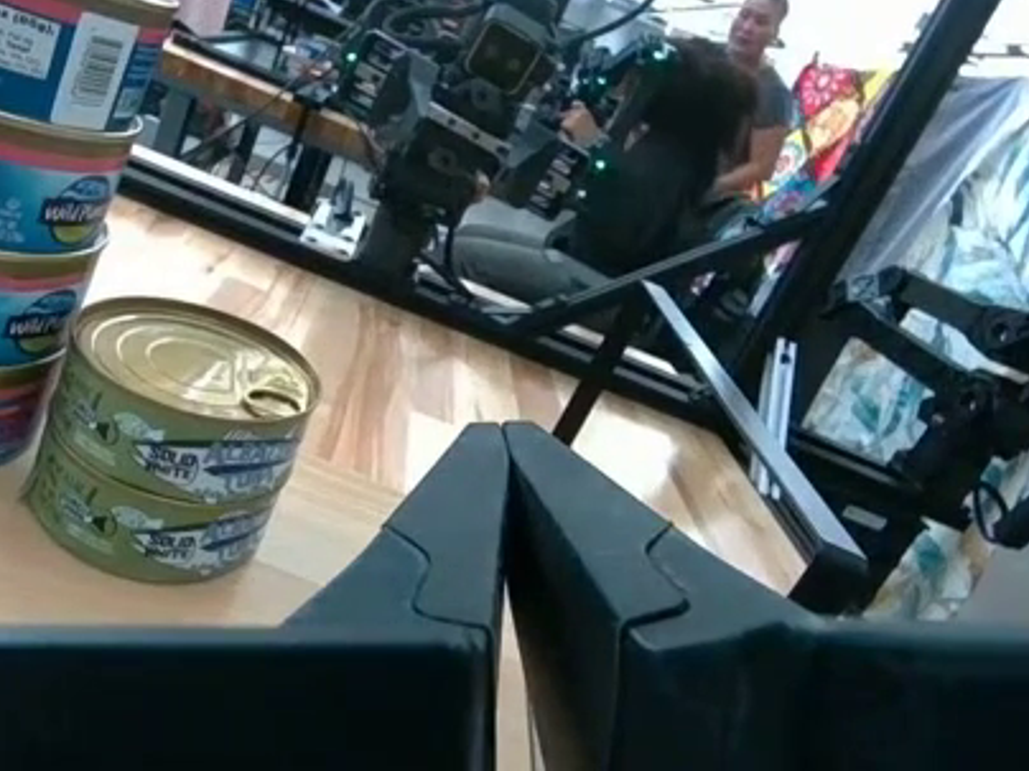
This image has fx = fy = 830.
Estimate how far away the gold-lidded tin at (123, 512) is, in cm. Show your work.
True span: about 7.9 cm
Opposite edges: (29, 482), (251, 555)
Span in pixels = sqrt((251 - 29)^2 + (555 - 482)^2) = 234 px
Distance from the camera = focal length * true span / span in pixels = 830 * 7.9 / 234 = 28.0 cm
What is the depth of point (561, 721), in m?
0.08
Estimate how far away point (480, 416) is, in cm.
62.2
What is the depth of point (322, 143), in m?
1.91
